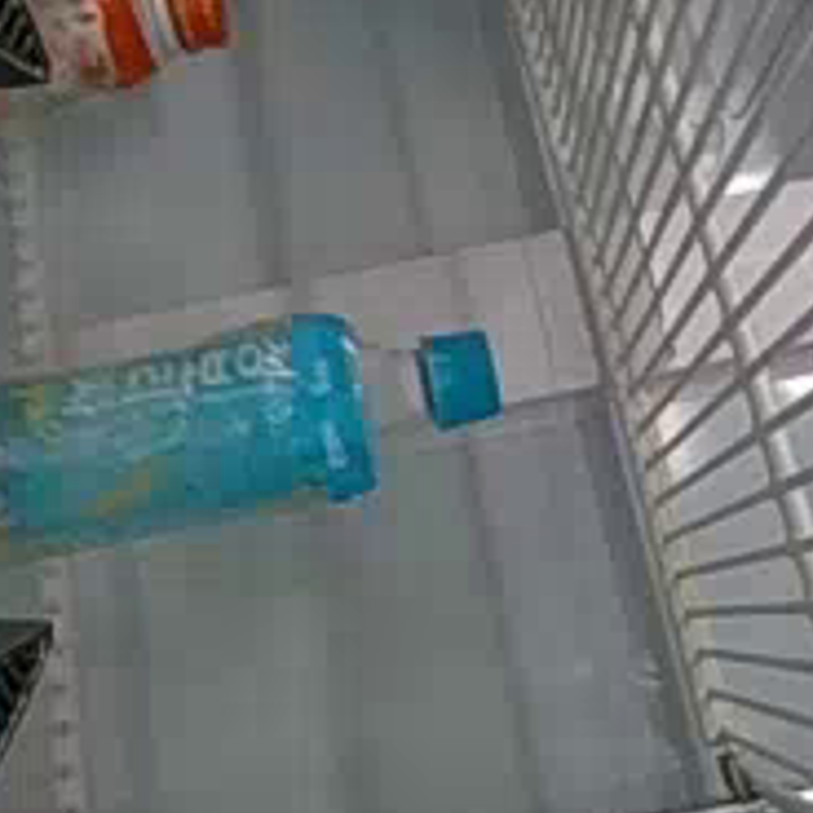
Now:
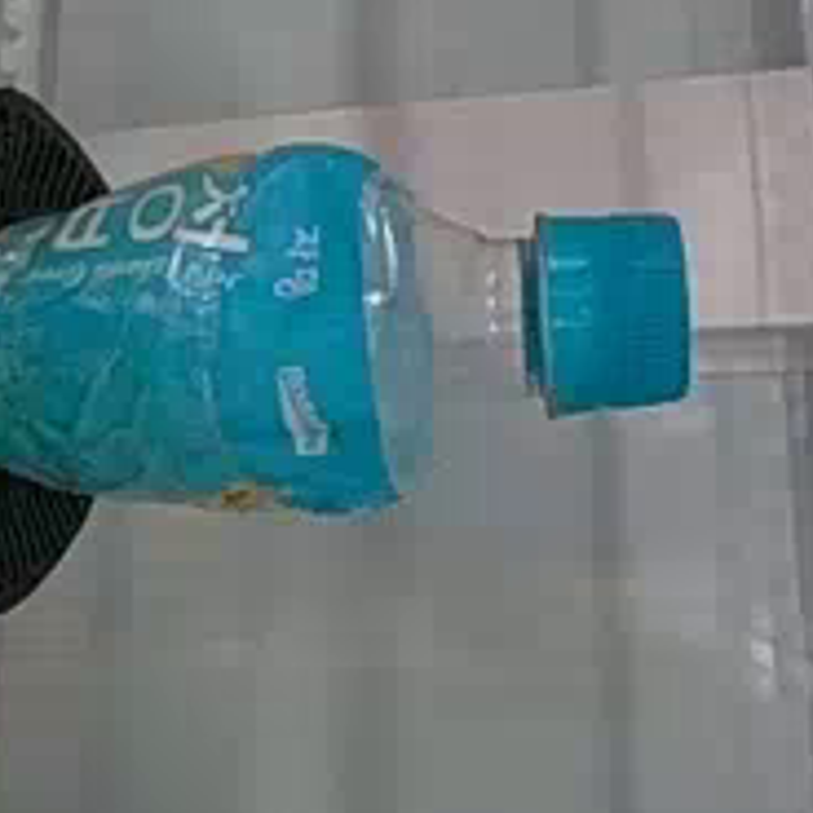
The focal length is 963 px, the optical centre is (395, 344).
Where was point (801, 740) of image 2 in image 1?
[625, 648]
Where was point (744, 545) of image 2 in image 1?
[570, 532]
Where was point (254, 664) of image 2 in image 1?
[261, 676]
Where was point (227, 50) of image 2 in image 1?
[177, 256]
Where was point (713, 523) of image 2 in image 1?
[549, 522]
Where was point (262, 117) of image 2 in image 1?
[211, 299]
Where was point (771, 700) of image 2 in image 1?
[602, 627]
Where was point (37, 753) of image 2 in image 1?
[111, 774]
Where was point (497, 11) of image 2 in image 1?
[358, 211]
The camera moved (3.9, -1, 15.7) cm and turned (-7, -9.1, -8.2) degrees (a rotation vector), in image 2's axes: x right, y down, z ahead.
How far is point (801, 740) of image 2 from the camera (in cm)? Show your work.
Same point in image 1: (625, 648)
Lens distortion: small
With the camera's turn undone = (625, 648) rotated by (7, 9.1, 8.2) degrees = (744, 575)
Disparity in y = 575 - 740 = -165 px
Pixels from centre = 575 - 344 = 231 px
Depth = (focal length * move down - pixels from centre * move ahead) / disparity = (963 * (-1) - 231 * 15.7) / (-165) = (-963 - 3626.7) / (-165) = -4589.7 / (-165) = 27.8 cm
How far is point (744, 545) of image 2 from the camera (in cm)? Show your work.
Same point in image 1: (570, 532)
Lens distortion: small
With the camera's turn undone = (570, 532) rotated by (7, 9.1, 8.2) degrees = (708, 452)
Disparity in y = 452 - 545 = -93 px
Pixels from centre = 452 - 344 = 108 px
Depth = (focal length * move down - pixels from centre * move ahead) / disparity = (963 * (-1) - 108 * 15.7) / (-93) = (-963 - 1695.6) / (-93) = -2658.6 / (-93) = 28.6 cm
